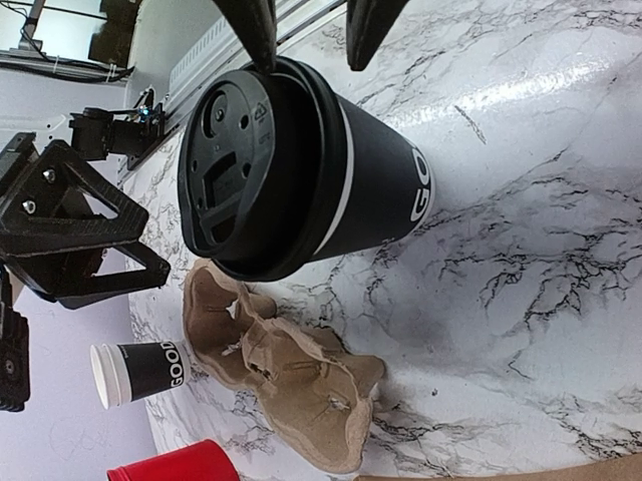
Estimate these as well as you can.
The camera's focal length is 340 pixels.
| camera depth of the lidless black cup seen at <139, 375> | 35.8 cm. |
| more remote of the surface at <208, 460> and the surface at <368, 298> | The surface at <208, 460>. |
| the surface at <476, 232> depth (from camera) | 16.8 cm. |
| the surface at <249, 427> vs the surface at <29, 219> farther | The surface at <249, 427>. |
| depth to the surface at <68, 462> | 51.6 cm. |
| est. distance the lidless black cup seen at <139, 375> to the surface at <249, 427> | 15.4 cm. |
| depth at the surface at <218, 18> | 37.3 cm. |
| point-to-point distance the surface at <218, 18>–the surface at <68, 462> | 93.8 cm. |
